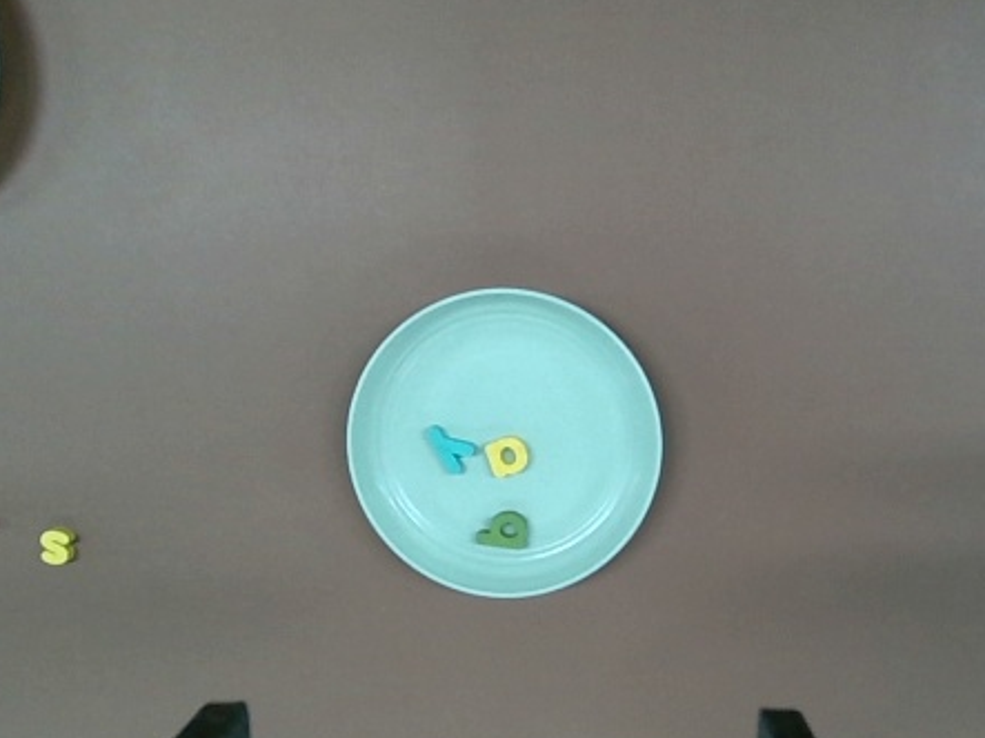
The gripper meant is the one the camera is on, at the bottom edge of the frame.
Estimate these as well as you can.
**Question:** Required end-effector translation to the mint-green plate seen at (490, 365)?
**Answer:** Move 3.5 centimeters left, 4.6 centimeters up and 39.8 centimeters forward.

